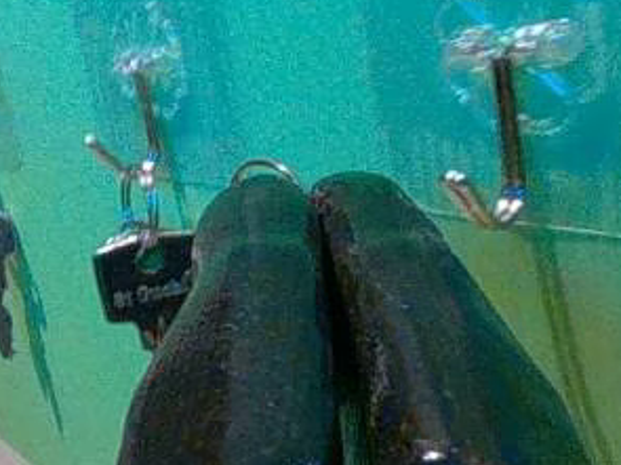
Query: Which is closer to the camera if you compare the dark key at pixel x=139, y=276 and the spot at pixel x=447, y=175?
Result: The spot at pixel x=447, y=175 is nearer.
